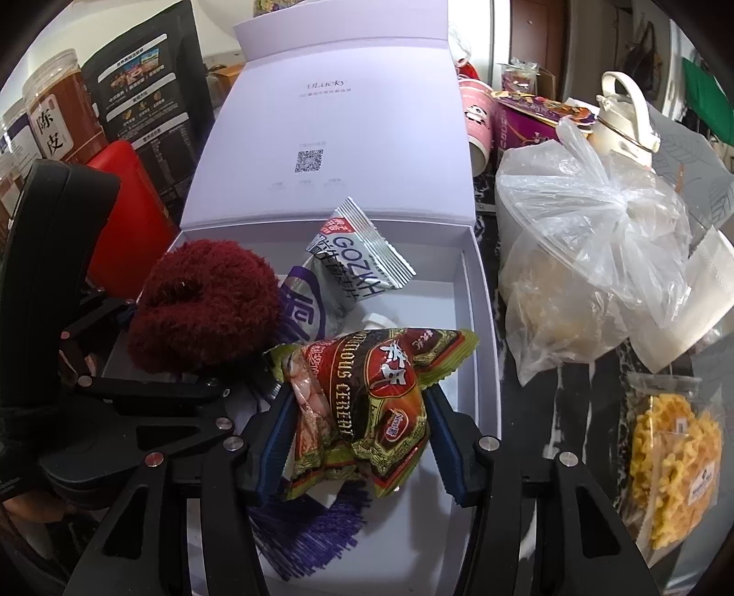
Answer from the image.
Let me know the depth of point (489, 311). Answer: approximately 12.4cm
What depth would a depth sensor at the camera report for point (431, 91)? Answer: approximately 16.6cm
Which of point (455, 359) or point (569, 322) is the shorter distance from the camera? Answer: point (455, 359)
